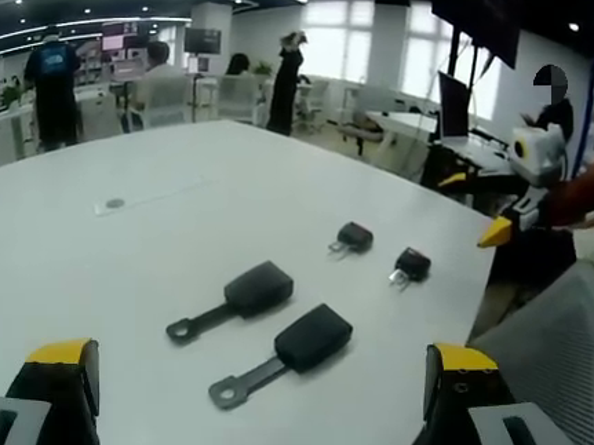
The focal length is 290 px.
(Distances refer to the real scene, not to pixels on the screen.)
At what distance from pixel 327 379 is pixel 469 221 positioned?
57.5 centimetres

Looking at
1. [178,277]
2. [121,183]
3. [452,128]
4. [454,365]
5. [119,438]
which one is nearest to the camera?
[454,365]

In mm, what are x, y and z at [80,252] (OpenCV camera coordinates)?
(-321, 51, 349)

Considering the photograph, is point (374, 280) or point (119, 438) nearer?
point (119, 438)

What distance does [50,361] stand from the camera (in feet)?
0.21

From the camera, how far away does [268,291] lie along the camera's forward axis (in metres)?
0.33

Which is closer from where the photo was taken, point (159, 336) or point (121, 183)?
point (159, 336)

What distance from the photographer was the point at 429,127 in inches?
91.64

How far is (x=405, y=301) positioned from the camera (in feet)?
1.25

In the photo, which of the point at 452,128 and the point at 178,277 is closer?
the point at 178,277

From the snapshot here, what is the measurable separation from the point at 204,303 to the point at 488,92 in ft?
15.91

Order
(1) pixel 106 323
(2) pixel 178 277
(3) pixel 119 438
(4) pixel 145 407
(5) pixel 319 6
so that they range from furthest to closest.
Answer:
(5) pixel 319 6 > (2) pixel 178 277 > (1) pixel 106 323 > (4) pixel 145 407 > (3) pixel 119 438

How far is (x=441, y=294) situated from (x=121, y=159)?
826 millimetres

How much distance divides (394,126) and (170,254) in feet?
7.51

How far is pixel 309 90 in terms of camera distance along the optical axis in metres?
4.71

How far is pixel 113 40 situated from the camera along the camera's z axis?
3.10 metres

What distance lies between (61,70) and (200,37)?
2.74 metres

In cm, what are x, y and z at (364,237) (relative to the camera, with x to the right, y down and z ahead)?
(11.1, 2.5, 46.9)

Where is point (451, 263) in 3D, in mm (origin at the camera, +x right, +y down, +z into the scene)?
(280, 76, 472)

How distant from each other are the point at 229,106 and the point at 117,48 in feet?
6.82

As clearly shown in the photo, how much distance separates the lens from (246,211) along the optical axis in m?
0.54

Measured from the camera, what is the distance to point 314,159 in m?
0.88

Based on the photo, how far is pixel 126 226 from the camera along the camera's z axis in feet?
1.42
